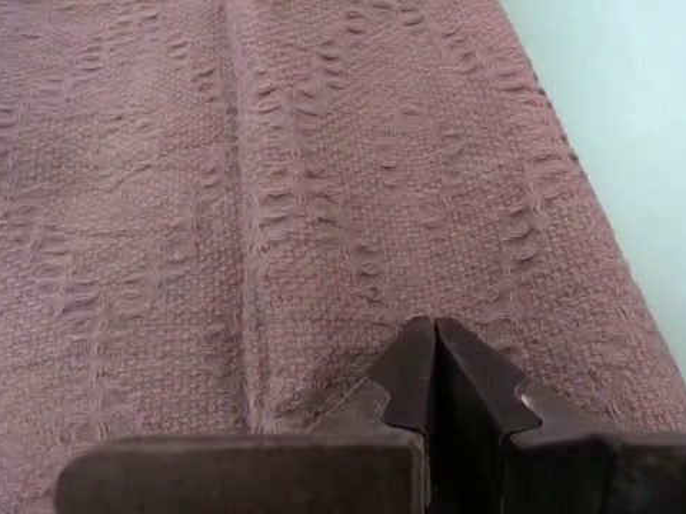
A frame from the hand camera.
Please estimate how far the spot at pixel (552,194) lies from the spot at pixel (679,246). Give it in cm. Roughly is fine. 4 centimeters
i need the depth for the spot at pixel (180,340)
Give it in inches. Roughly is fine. 5 inches
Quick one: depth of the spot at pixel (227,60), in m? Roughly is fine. 0.16 meters
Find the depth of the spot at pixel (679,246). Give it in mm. 119 millimeters
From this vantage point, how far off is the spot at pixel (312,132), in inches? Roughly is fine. 5 inches
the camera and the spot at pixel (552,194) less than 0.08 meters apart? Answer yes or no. No
